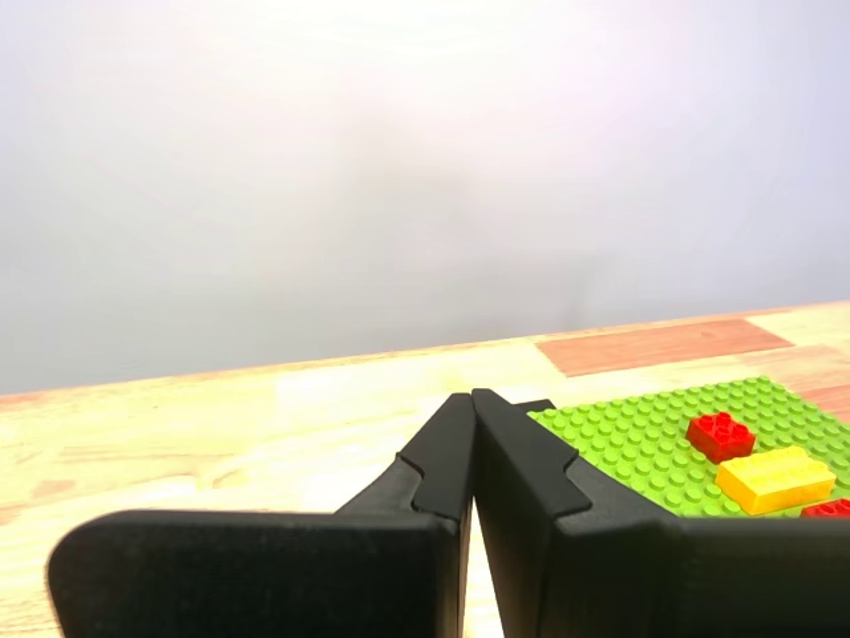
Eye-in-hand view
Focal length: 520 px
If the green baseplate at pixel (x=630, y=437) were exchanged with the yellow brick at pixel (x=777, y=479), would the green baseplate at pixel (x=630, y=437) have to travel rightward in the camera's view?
Yes.
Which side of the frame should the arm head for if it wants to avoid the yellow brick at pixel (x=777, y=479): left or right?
Left.
